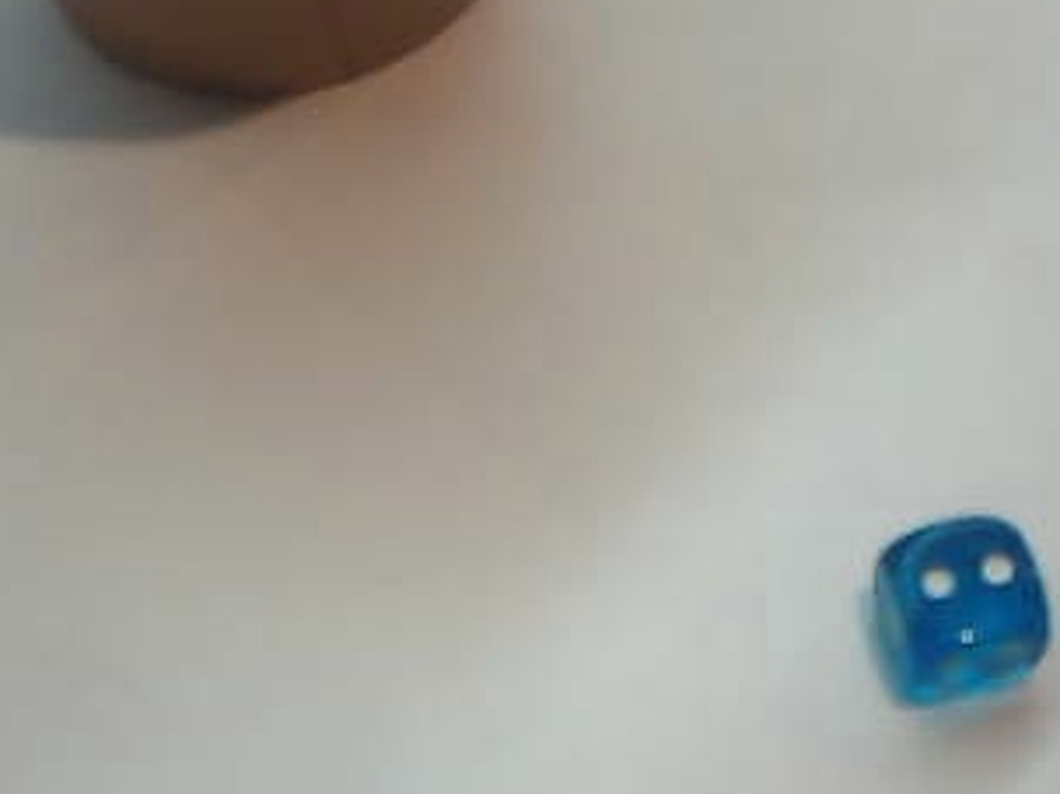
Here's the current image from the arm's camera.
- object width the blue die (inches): 0.6
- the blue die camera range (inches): 4.8
